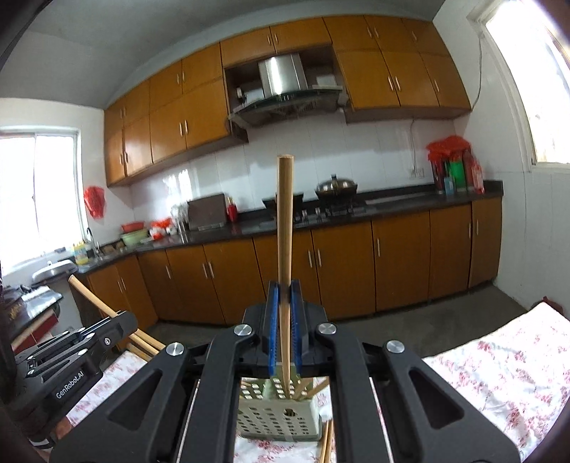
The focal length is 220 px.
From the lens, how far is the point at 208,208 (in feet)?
6.258

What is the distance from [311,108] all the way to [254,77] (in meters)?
0.640

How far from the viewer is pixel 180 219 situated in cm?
195.4

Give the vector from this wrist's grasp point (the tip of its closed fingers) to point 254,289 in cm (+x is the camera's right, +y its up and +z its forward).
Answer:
(-20.8, -35.9, 131.5)

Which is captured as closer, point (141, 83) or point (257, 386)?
point (257, 386)

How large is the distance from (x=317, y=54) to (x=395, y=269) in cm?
172.9

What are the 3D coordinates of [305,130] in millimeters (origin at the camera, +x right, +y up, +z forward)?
(177, 847, 1710)

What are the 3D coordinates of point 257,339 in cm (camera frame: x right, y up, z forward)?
(-1.0, -4.0, 7.4)

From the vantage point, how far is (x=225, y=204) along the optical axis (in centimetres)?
188.6

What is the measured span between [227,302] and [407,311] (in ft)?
4.267

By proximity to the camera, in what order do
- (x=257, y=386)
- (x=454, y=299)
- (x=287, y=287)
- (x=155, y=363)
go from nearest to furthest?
(x=155, y=363) → (x=287, y=287) → (x=257, y=386) → (x=454, y=299)

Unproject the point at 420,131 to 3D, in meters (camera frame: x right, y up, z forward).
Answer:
(1.194, 0.876, 1.528)

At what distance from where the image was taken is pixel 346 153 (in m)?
1.690

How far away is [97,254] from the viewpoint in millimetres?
1482

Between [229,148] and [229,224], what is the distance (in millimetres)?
687

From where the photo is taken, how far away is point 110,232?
1785 mm

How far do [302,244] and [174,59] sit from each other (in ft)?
6.720

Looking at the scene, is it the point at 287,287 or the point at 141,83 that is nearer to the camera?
the point at 287,287

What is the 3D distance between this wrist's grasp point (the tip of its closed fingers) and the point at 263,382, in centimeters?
19.2

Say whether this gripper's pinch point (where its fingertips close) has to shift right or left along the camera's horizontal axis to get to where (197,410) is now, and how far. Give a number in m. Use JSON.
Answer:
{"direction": "left", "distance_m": 0.023}

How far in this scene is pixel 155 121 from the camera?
4.991 ft

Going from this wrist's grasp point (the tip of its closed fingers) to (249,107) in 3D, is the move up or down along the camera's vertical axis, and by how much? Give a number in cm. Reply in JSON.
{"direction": "up", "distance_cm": 88.6}

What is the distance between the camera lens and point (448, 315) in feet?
3.615

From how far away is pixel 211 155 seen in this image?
189.0 cm

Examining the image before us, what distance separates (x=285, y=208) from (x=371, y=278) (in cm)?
136.5

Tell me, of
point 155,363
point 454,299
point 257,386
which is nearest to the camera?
point 155,363

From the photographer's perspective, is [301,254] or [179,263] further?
[179,263]
